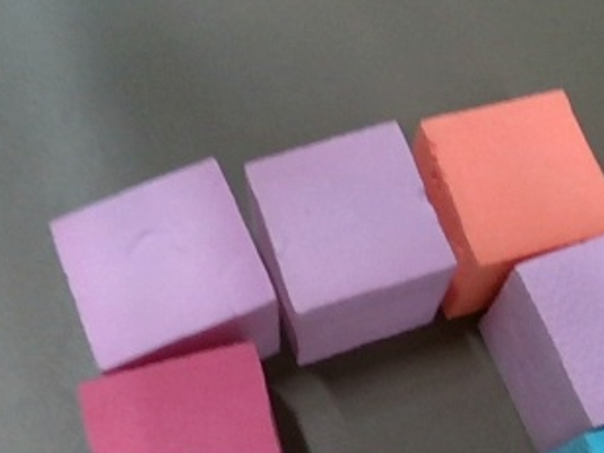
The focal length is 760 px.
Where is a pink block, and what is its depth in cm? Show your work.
Pixel: (165, 271)
Opposite edges: (81, 317), (255, 251)
Size in pixels = √((255 − 81)² + (317 − 251)²) = 186 px
Physical size ≈ 6.2 cm
Distance from the camera = focal length × physical size ÷ size in pixels = 760 × 6.2 ÷ 186 = 25.3 cm
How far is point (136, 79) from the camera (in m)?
0.358
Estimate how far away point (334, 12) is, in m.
0.377
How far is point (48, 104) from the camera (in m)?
0.352
